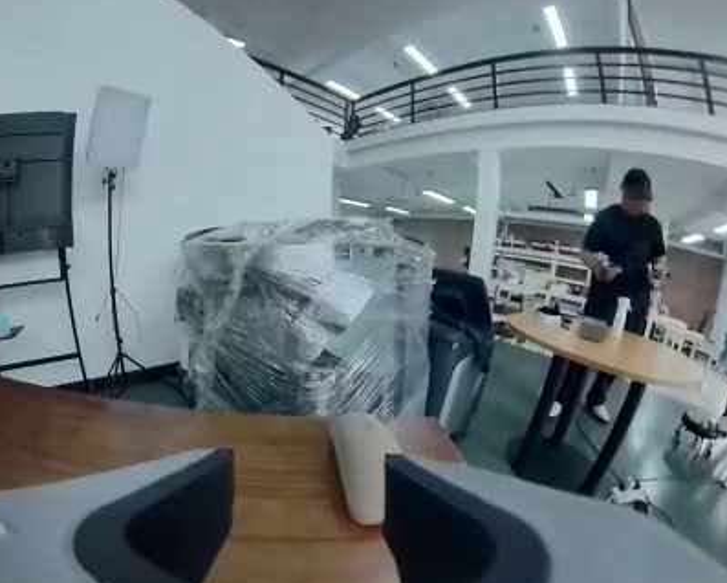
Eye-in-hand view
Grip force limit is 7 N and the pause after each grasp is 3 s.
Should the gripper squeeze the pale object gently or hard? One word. Gently
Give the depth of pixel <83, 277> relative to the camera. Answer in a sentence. I'd say 0.97m.
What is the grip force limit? The grip force limit is 7 N.
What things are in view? In view are gripper jaws, wooden tables, a pale elongated object, a plastic-wrapped stack, a light on a stand, shelves, a railing and a person in dark clothes.
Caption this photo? A gripper reaches toward a pale, elongated object on a wooden table in a large workshop.
